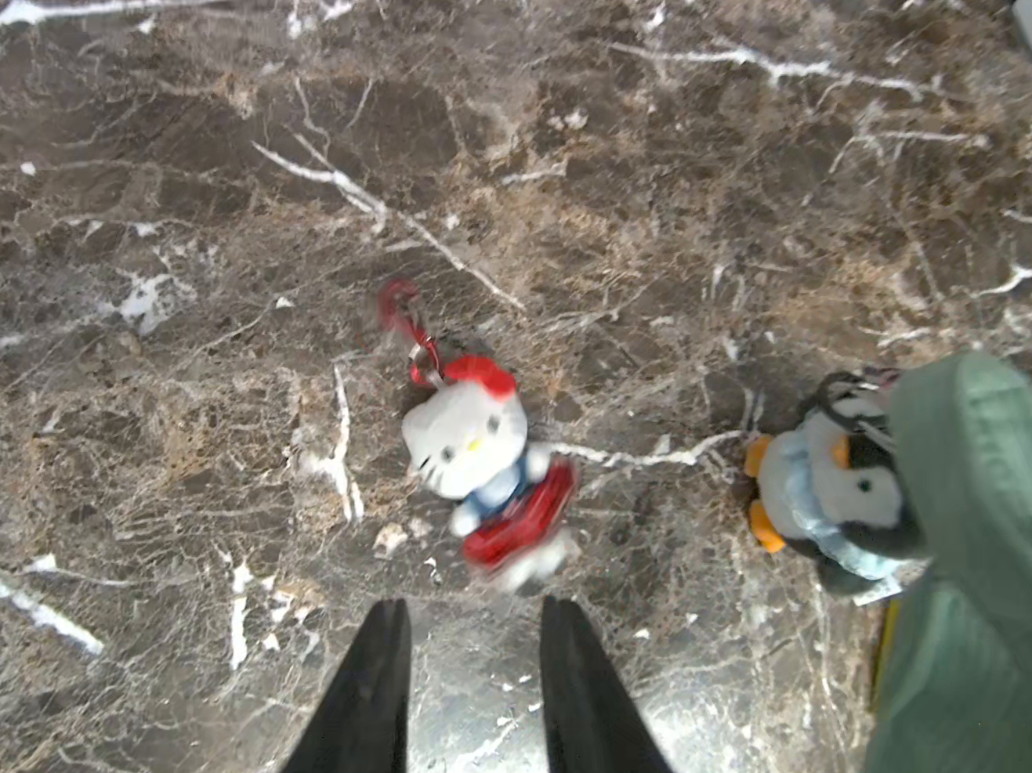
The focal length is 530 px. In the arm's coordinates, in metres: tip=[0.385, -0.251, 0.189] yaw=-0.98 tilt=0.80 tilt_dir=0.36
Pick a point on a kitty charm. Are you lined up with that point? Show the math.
Kitty charm: at (480, 467)
Spot straight below the gripper: (394, 547)
Gap right in the image ≈ 0.034 m
Gap up in the image ≈ 0.033 m
Image right, in the arm's axes = (cos(yaw), sin(yaw)) = (cos(-0.98), sin(-0.98)) = (0.557, -0.830)
Image up, in the arm's axes = (-sin(yaw), cos(yaw)) = (0.830, 0.557)
Move = gap right × image right + gap up × image up = 0.034 × (0.557, -0.830) + 0.033 × (0.830, 0.557) = (0.046, -0.010) m
Target = tip + move = (0.385, -0.251) + (0.046, -0.010) = (0.431, -0.261) m
Length of the move = √(0.046² + (-0.010)²) = 0.047 m
Lined up (within 0.02 m)? 0.047 ≥ 0.02, so no
